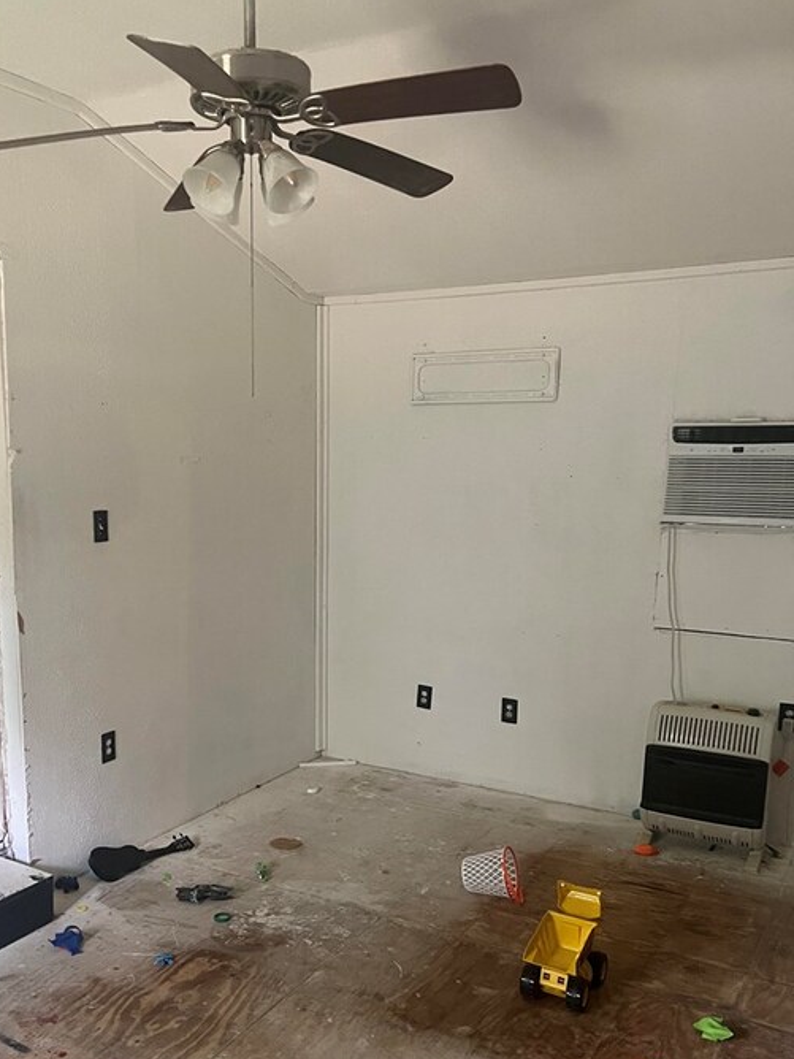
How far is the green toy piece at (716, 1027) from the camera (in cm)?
254.3
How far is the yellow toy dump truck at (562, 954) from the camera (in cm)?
271.5
